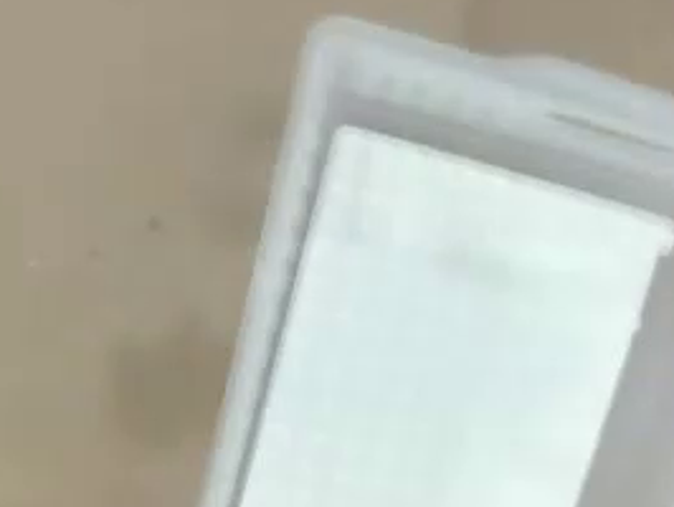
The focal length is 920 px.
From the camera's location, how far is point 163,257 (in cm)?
34.6

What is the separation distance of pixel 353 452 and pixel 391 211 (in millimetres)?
95

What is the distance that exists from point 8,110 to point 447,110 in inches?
6.59

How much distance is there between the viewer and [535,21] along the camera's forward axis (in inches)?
13.81

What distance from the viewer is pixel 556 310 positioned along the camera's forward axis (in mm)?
356

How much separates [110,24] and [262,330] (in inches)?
5.49

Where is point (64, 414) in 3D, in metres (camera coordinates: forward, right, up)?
(0.346, -0.107, -0.063)

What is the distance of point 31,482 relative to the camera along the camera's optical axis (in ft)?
1.136

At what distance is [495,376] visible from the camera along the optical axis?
0.355m

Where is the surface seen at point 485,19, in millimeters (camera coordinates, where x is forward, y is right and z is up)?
(350, 58, 92)

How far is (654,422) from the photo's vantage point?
363 mm

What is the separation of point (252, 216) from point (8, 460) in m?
0.138

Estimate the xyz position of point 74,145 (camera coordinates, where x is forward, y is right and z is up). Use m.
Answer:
(0.341, -0.100, 0.042)

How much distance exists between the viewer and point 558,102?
0.284m

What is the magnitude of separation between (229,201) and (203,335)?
52mm

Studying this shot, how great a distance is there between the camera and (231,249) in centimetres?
34.8

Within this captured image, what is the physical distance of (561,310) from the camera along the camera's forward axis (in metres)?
0.356

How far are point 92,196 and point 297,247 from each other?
0.266ft
